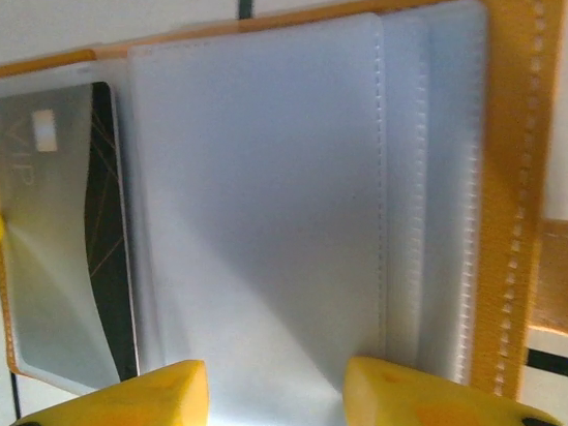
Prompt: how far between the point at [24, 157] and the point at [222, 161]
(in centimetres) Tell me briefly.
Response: The Euclidean distance from the point at [24, 157] to the point at [222, 161] measures 7.3 centimetres.

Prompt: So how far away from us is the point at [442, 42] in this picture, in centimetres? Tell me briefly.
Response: Along the camera's viewing axis, the point at [442, 42] is 7.4 centimetres out.

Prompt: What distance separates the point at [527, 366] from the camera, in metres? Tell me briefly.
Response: The camera is separated from the point at [527, 366] by 0.081 metres.

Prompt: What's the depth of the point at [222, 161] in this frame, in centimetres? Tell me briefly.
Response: The z-distance from the camera to the point at [222, 161] is 9.1 centimetres.

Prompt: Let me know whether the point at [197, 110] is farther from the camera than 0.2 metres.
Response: no

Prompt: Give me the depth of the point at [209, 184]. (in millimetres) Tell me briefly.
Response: From the viewpoint of this photo, the point at [209, 184] is 93 millimetres away.

